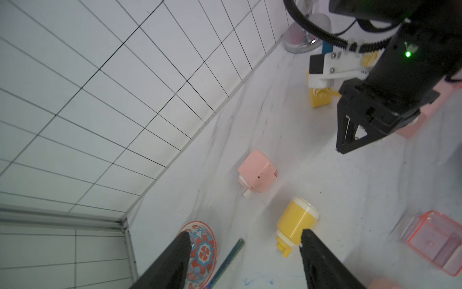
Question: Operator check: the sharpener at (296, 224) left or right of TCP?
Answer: right

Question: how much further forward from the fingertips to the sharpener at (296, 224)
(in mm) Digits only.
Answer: 107

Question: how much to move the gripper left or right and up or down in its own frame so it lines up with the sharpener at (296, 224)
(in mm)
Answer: 92 to the right / 125 down

